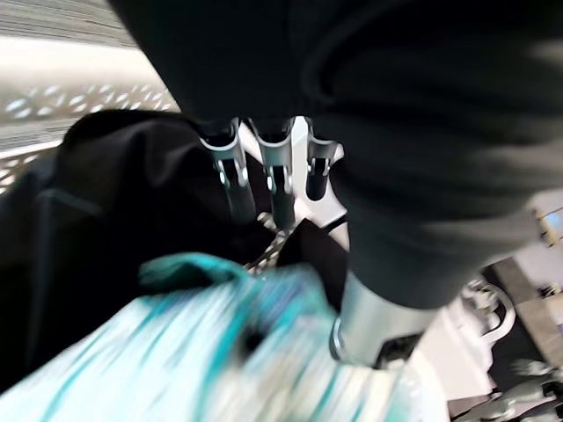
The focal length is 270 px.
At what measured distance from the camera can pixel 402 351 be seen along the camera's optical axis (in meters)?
0.13

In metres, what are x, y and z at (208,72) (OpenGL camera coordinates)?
(-0.021, 0.038, -0.070)

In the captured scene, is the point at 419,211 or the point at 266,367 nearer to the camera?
the point at 419,211

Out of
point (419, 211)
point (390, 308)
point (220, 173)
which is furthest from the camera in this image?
point (220, 173)

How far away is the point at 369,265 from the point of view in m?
0.10

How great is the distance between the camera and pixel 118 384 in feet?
0.42

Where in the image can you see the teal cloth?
[211, 352]

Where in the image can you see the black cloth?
[97,201]

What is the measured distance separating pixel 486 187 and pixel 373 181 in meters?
0.03

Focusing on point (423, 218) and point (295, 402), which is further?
point (295, 402)

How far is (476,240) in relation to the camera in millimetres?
72

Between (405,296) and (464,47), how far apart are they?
82mm

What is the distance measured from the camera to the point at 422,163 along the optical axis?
0.202ft

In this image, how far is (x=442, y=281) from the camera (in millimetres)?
89

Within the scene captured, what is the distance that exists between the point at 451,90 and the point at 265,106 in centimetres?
4.7

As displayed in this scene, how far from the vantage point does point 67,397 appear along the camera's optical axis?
4.79 inches

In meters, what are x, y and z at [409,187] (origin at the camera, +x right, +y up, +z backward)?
(0.031, 0.008, -0.068)

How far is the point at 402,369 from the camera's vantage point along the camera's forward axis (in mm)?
146
